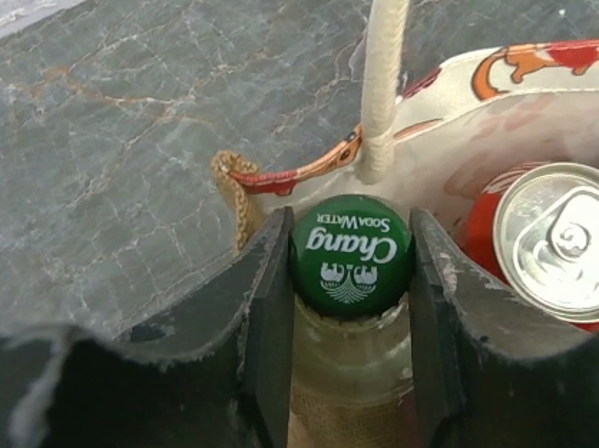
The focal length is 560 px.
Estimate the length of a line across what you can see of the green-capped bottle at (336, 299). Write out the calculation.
Actual span ≈ 1.7 cm
Endpoints: (297, 299), (404, 299)
Span in pixels = 404 − 297 = 107 px
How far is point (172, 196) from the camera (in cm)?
30.7
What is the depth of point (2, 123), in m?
0.321
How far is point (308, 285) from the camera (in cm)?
9.5
